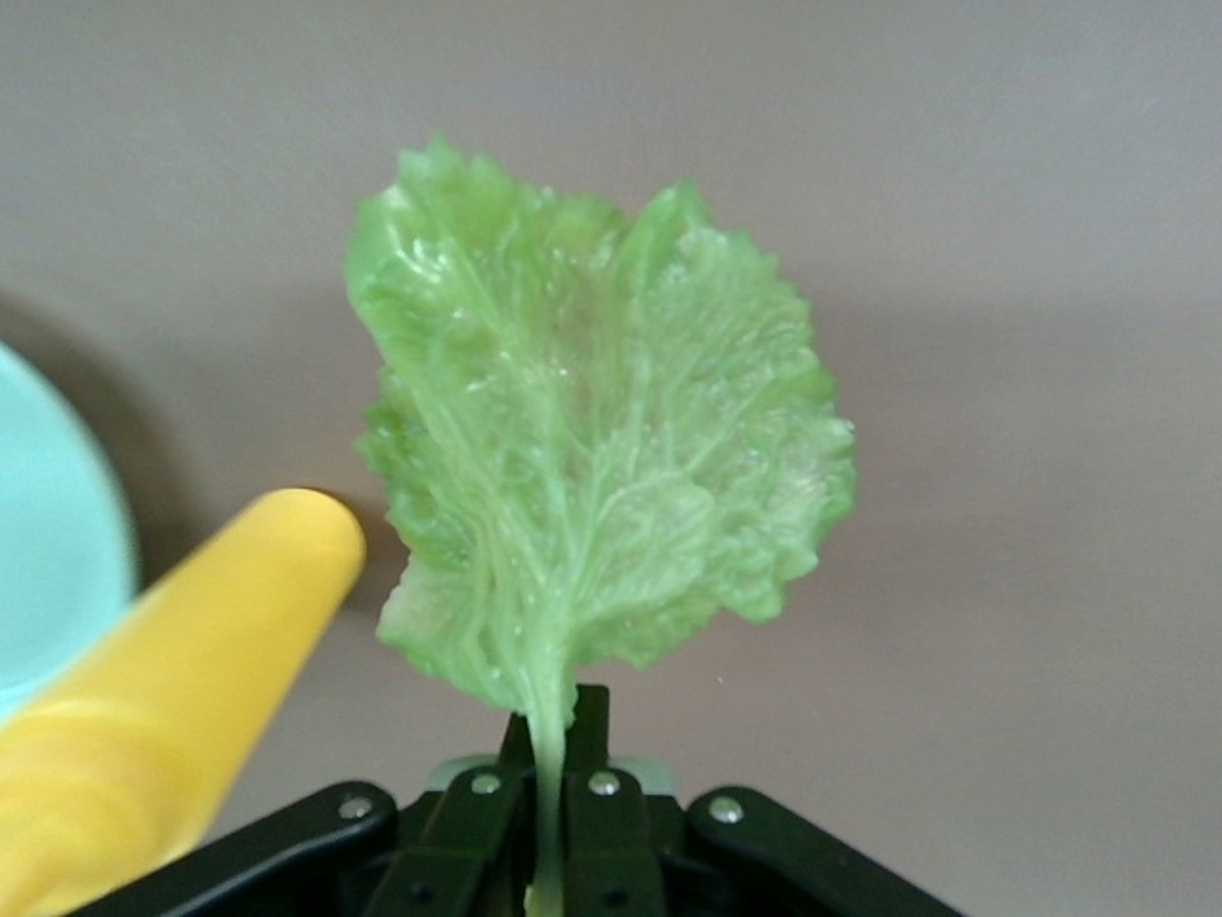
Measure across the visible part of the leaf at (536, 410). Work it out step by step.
True size ≈ 10.9 cm
Opposite edges: (352, 236), (761, 622)
Size in pixels = √((761 − 352)² + (622 − 236)²) = 562 px
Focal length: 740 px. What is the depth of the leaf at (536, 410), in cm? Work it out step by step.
Distance from the camera = focal length × true size ÷ size in pixels = 740 × 10.9 ÷ 562 = 14.4 cm
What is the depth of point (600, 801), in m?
0.113
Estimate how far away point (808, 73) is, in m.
0.239
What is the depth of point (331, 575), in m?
0.249
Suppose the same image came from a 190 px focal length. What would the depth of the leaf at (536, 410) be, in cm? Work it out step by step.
Distance from the camera = focal length × true size ÷ size in pixels = 190 × 10.9 ÷ 562 = 3.7 cm
